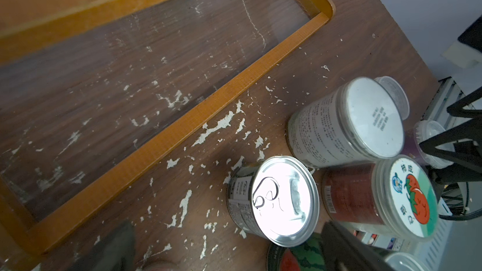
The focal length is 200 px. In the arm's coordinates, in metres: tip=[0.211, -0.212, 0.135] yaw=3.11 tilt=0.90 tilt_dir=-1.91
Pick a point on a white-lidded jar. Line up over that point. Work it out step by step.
White-lidded jar: pixel (346, 128)
Spot straight below the gripper: (183, 215)
Error right in the image ≈ 0.141 m
Error up in the image ≈ 0.076 m
Image right, in the arm's axes = (cos(yaw), sin(yaw)) = (cos(3.11), sin(3.11)) = (-1.000, 0.032)
Image up, in the arm's axes = (-sin(yaw), cos(yaw)) = (-0.032, -1.000)
Move = error right × image right + error up × image up = 0.141 × (-1.000, 0.032) + 0.076 × (-0.032, -1.000) = (-0.143, -0.071) m
Target = tip + move = (0.211, -0.212) + (-0.143, -0.071) = (0.068, -0.283) m
Length of the move = √((-0.143)² + (-0.071)²) = 0.160 m
Lined up before the move (within 0.02 m)? 0.160 ≥ 0.02, so no
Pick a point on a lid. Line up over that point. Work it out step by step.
Lid: pixel (284, 194)
Spot straight below the gripper: (183, 215)
Error right in the image ≈ 0.082 m
Error up in the image ≈ 0.019 m
Image right, in the arm's axes = (cos(yaw), sin(yaw)) = (cos(3.11), sin(3.11)) = (-1.000, 0.032)
Image up, in the arm's axes = (-sin(yaw), cos(yaw)) = (-0.032, -1.000)
Move = error right × image right + error up × image up = 0.082 × (-1.000, 0.032) + 0.019 × (-0.032, -1.000) = (-0.083, -0.016) m
Target = tip + move = (0.211, -0.212) + (-0.083, -0.016) = (0.128, -0.228) m
Length of the move = √((-0.083)² + (-0.016)²) = 0.085 m
Lined up before the move (within 0.02 m)? 0.085 ≥ 0.02, so no
